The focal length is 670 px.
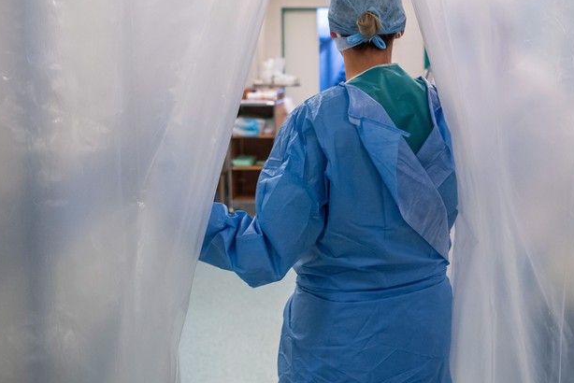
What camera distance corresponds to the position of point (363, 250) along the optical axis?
128 cm

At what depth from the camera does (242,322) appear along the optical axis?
2903 mm

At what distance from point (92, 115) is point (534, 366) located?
34.8 inches

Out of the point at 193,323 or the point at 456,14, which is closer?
the point at 456,14

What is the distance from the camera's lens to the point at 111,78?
43.0 inches

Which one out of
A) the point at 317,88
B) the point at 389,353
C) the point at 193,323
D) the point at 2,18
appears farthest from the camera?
the point at 317,88

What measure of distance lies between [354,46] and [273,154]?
287 mm

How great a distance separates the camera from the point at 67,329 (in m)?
1.15

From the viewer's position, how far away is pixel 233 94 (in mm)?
1160

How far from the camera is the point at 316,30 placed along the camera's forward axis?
7470 millimetres

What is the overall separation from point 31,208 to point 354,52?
0.68 metres

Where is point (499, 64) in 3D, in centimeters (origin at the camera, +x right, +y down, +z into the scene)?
(37, -22, 115)

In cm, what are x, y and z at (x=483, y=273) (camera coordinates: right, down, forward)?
(37, 15, 125)

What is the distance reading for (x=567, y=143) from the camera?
1126mm

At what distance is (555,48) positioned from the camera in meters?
1.11

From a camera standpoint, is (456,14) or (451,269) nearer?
(456,14)

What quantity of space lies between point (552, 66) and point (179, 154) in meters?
0.65

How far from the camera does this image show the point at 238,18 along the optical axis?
3.74 feet

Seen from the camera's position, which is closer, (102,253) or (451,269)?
(102,253)

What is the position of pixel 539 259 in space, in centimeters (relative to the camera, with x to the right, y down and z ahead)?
(44, 12, 117)

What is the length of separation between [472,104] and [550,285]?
0.34 metres

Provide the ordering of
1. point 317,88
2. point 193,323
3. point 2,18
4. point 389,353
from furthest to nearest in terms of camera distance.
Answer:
point 317,88 → point 193,323 → point 389,353 → point 2,18

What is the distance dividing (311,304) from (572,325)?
0.48m
